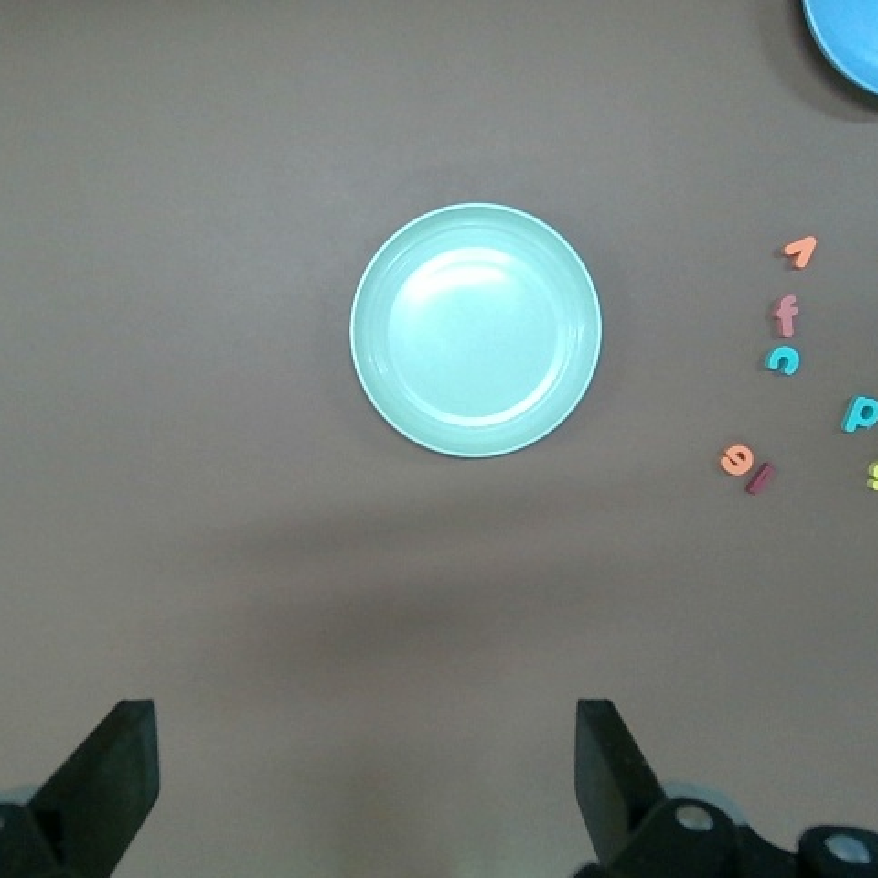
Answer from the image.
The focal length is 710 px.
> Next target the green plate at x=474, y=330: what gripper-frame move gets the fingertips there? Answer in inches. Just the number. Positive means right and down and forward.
(2.3, -4.7, 16.6)
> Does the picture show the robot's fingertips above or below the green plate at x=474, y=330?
below
